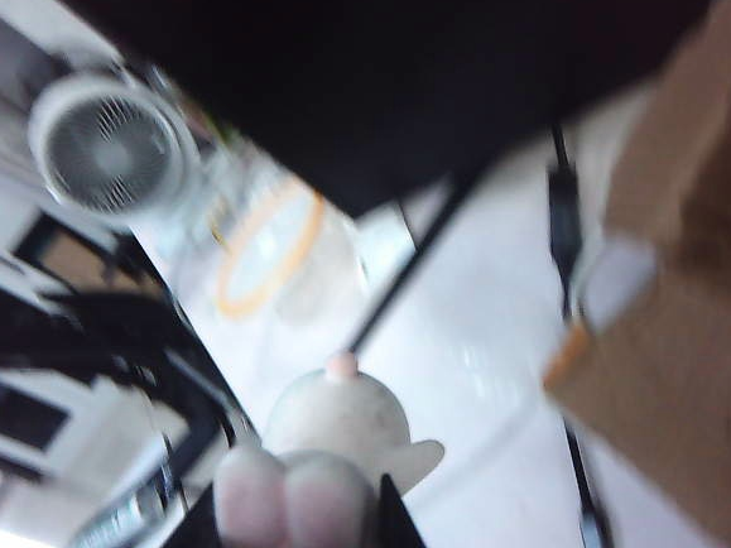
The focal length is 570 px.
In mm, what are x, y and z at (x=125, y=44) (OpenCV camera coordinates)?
(-161, -154, 384)

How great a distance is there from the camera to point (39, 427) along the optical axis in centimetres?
294.0

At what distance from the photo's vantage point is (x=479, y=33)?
0.343 meters

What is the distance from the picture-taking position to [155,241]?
1.128 meters

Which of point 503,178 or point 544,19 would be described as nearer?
point 544,19

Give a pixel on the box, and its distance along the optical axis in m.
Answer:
[695,342], 0.176 m

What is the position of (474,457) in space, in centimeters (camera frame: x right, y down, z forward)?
(6.8, 11.5, 36.2)

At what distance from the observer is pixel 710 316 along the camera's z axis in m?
0.176

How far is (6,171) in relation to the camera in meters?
2.748

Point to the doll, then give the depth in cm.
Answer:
(330,423), 11.8 cm

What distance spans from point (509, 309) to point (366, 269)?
182 millimetres

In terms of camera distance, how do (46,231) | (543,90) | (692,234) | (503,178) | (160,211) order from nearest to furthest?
(692,234) < (543,90) < (503,178) < (160,211) < (46,231)

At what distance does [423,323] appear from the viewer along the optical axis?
1.520 feet

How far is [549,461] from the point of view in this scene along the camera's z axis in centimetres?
32.6

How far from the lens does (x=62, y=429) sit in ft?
9.837

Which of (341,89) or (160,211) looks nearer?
(341,89)

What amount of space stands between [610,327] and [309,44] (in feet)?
0.853

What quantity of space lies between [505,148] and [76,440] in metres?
3.224

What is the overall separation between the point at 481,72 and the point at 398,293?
207 millimetres
